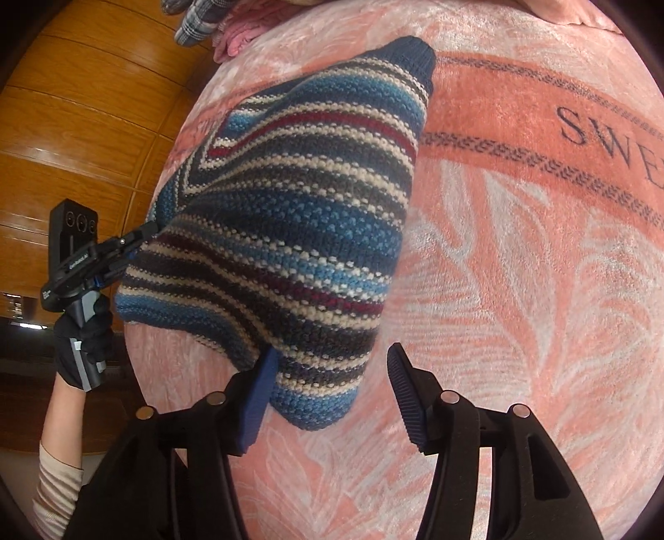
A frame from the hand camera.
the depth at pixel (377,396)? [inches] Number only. 6.5
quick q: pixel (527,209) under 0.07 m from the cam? No
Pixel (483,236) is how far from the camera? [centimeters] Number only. 13.9
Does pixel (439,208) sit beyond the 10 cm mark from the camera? Yes
